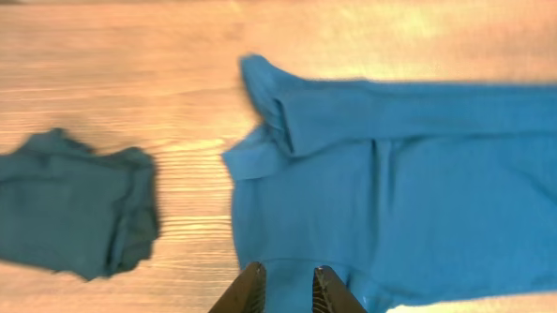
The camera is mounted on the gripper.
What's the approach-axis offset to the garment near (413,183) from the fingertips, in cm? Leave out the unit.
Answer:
35.6
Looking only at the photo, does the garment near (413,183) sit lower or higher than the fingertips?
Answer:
higher
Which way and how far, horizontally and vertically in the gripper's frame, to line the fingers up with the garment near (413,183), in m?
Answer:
right: 0.193, down: 0.161
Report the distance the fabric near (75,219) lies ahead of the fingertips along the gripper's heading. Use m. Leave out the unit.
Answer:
0.260
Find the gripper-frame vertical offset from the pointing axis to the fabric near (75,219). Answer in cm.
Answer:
down: 16.5
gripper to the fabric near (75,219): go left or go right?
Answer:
left
